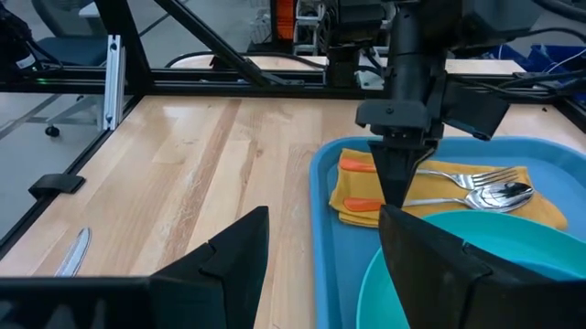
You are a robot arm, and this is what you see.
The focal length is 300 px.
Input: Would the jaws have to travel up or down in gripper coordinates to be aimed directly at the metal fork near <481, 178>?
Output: down
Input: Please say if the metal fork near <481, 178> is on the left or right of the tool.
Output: right
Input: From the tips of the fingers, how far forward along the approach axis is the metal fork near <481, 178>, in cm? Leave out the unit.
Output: 24.5
